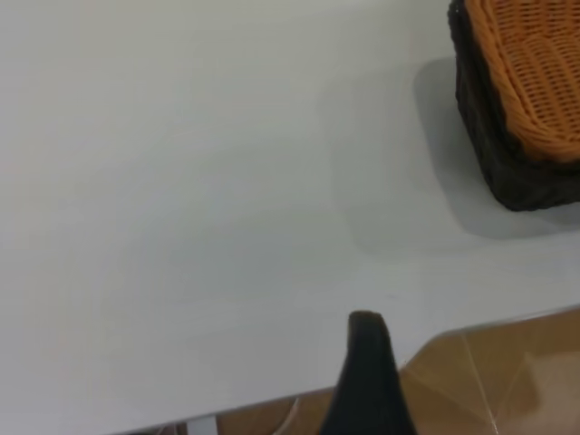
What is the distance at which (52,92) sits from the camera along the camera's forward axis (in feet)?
1.879

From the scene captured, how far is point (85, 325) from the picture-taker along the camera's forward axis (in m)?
0.472

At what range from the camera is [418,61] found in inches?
22.98

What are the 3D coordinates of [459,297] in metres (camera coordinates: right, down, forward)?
(0.140, 0.063, 0.476)

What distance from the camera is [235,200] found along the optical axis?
51.9 centimetres

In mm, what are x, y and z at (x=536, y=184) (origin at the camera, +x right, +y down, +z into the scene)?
(178, -30, 416)

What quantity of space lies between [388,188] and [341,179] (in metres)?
0.045

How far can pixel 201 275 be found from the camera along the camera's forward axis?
19.26 inches

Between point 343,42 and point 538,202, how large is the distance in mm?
265

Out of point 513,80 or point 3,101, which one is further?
point 3,101

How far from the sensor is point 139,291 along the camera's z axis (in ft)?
1.586

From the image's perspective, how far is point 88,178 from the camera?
53.1cm

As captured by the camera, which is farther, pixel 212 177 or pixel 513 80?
pixel 212 177

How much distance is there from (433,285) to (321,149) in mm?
169

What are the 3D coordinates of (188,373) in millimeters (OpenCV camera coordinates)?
(-87, 122, 454)

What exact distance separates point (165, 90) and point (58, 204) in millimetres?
157

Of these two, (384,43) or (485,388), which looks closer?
(384,43)

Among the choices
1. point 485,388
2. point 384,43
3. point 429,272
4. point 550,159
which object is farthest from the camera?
point 485,388

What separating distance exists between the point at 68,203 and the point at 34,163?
5.8 cm

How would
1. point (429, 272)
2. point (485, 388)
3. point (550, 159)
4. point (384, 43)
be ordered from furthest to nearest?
point (485, 388)
point (384, 43)
point (429, 272)
point (550, 159)

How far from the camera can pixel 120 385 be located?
45.1cm

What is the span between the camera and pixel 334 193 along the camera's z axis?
1.709 ft

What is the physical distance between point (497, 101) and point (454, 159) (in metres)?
0.118
